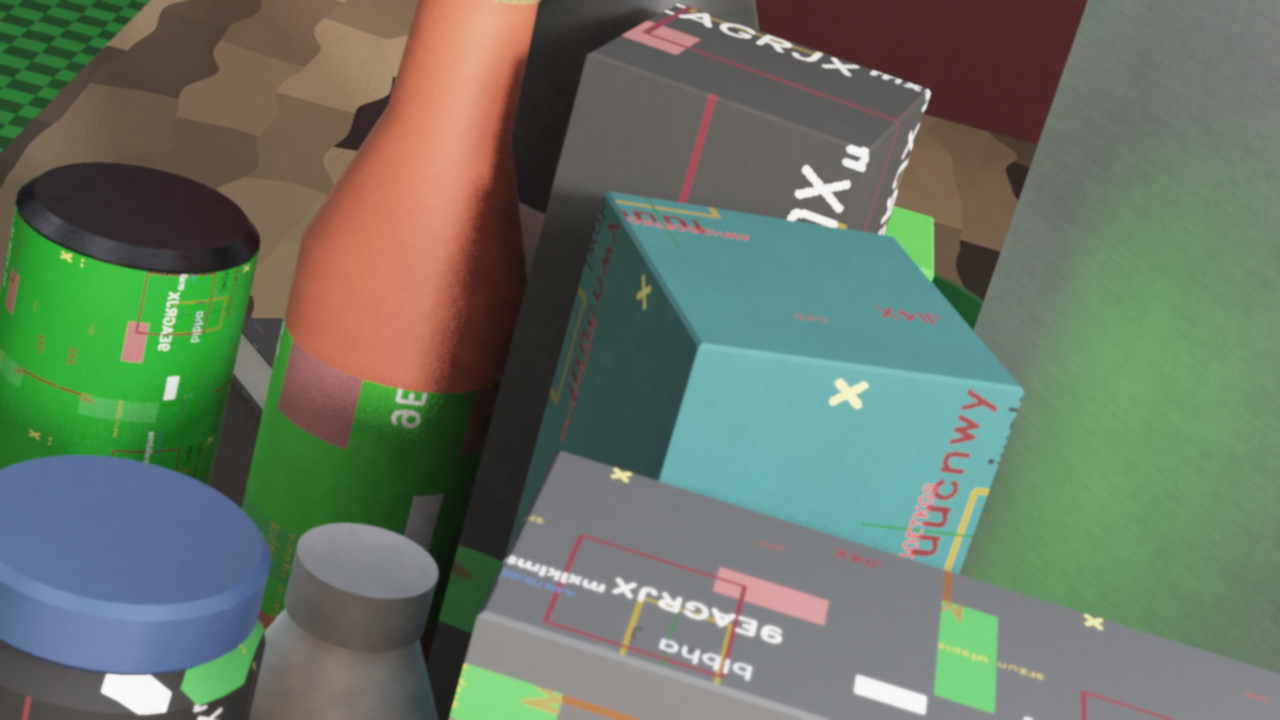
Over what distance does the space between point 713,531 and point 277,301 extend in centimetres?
53.6

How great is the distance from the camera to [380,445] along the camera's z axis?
0.60 m

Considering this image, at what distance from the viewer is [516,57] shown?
58.3cm

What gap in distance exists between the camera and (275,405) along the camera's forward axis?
0.61 m

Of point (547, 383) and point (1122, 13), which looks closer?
point (547, 383)

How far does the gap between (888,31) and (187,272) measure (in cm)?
82.1

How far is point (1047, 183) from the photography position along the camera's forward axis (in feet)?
2.17

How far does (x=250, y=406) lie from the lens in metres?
0.82

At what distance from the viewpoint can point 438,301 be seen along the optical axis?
588mm

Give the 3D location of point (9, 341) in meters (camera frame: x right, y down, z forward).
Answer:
(-0.169, -0.005, 0.634)

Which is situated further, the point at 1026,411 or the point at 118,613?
the point at 1026,411

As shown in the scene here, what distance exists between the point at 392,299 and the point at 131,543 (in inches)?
6.33

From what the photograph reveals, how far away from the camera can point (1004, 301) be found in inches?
26.63

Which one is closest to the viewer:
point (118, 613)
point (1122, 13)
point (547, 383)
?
point (118, 613)

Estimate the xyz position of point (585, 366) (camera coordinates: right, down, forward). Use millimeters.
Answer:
(-12, 1, 501)

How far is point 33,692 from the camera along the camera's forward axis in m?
0.42

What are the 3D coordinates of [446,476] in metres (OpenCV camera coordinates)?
(-0.050, 0.030, 0.614)

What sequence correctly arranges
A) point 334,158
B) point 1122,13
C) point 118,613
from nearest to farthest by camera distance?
point 118,613
point 1122,13
point 334,158

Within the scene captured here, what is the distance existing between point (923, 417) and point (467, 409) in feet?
0.59

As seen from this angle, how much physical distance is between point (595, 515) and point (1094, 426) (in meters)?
0.28

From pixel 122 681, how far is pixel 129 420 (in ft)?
0.71

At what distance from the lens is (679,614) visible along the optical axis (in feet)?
1.21
